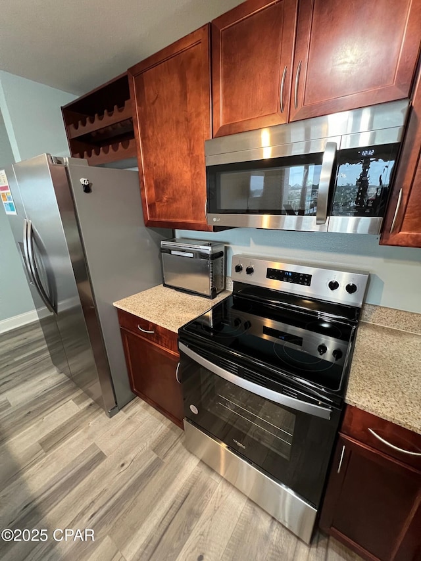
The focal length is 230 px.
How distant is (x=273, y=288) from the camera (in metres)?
1.42

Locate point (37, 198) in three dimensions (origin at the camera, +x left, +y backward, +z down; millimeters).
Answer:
(1013, -1346, -481)

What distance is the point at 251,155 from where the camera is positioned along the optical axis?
100cm

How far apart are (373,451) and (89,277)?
155cm

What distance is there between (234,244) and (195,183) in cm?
53

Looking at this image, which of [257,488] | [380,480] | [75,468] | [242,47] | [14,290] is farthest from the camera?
[14,290]

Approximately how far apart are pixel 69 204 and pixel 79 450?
156cm

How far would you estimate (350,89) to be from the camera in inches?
31.3

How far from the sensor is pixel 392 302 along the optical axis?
3.81 feet

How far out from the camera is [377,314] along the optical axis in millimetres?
1194

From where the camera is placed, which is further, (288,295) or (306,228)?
(288,295)

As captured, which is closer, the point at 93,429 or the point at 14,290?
the point at 93,429

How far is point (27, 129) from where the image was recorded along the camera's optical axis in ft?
6.38

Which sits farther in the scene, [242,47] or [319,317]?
[319,317]

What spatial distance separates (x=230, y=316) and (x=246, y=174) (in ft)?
2.43

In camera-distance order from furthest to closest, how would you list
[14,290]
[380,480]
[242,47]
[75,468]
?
[14,290]
[75,468]
[242,47]
[380,480]

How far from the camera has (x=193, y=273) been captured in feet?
5.25

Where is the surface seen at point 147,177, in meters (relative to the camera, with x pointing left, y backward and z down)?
(0.41, -1.47, -0.66)

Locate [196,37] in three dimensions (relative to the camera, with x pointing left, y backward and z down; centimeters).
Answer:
(6, -104, -110)

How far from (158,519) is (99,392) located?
84 centimetres

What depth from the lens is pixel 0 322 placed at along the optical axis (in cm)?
280

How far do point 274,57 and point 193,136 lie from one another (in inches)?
18.1

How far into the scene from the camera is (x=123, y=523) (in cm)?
117
